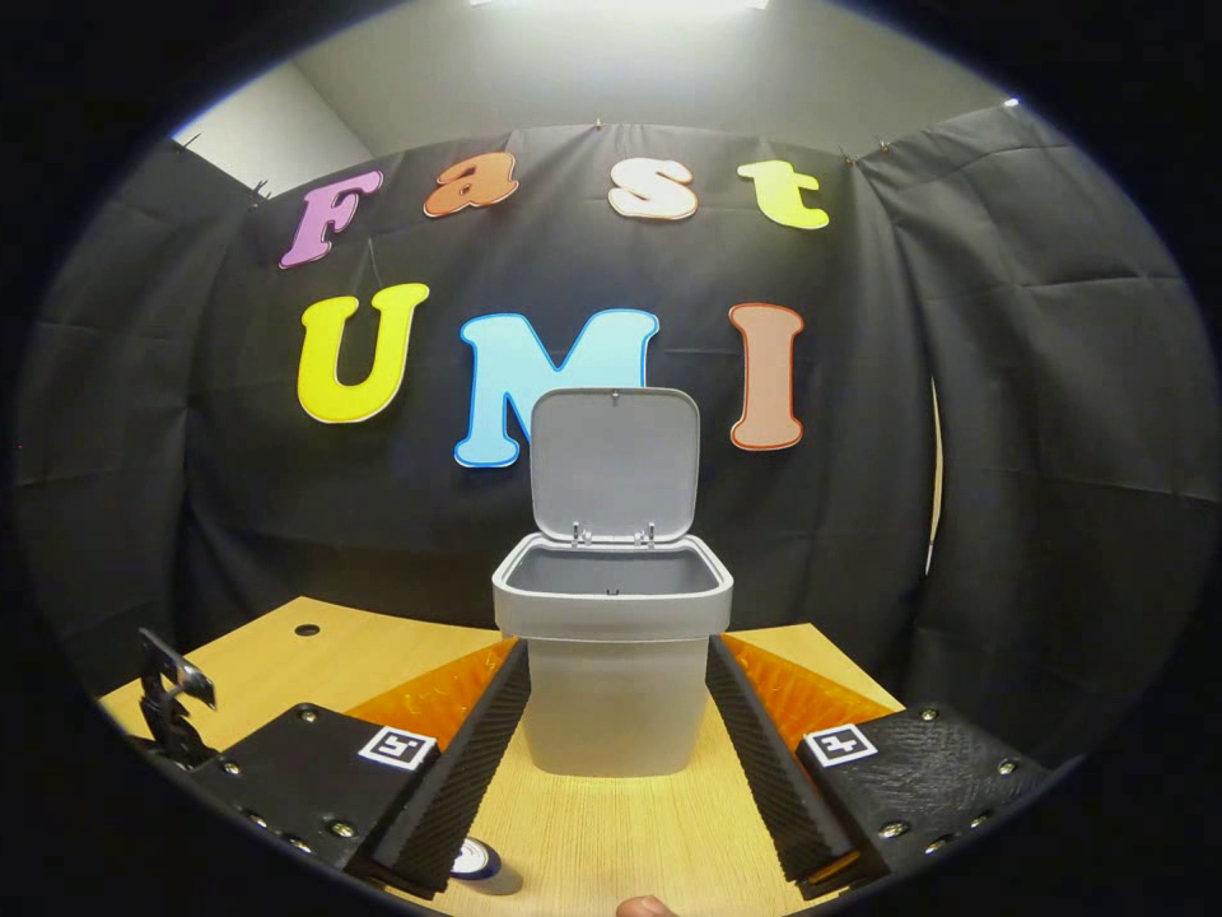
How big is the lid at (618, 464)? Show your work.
Physical span ≈ 19.0 cm
Edge pixels: (531, 464), (696, 464)
Span in pixels = 696 − 531 = 165 px
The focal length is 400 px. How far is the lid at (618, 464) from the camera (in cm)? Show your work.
Distance = focal length × physical span ÷ span in pixels = 400 × 19.0 ÷ 165 = 46.1 cm
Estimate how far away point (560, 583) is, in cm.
47.6
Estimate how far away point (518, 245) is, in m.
0.636
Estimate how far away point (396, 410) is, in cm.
64.1
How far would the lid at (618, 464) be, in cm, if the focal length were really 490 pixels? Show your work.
Distance = focal length × physical span ÷ span in pixels = 490 × 19.0 ÷ 165 = 56.4 cm
